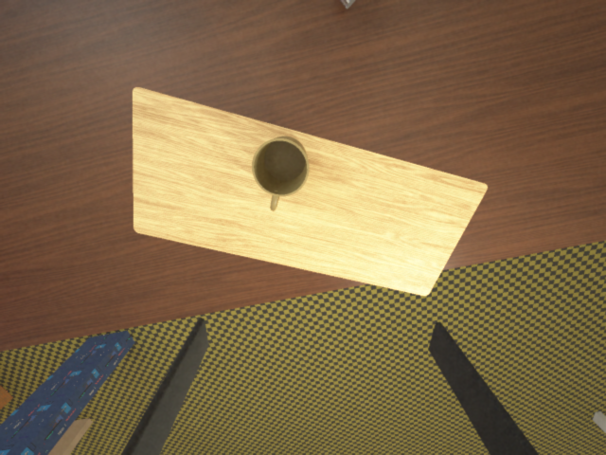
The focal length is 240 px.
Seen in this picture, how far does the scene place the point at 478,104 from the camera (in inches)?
15.41

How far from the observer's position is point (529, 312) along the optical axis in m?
1.532

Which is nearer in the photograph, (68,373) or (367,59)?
(367,59)

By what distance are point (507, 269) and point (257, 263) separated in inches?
62.64

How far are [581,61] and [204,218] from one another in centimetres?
67.0

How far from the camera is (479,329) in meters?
1.584

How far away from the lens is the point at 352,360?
1686mm

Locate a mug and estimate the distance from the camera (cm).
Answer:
[280,168], 42.4 cm

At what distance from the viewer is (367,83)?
0.379 metres

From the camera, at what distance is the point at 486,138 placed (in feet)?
1.350

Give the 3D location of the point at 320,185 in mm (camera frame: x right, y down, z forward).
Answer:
(32, -77, 440)

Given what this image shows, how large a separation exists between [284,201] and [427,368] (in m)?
1.895

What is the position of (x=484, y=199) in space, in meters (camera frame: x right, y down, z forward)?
(0.342, -0.053, 0.452)

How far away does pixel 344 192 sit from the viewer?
1.461 ft

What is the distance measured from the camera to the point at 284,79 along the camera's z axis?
1.234 feet

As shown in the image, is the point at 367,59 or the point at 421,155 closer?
the point at 367,59

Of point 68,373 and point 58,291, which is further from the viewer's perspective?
point 68,373

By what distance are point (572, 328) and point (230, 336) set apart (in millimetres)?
2264
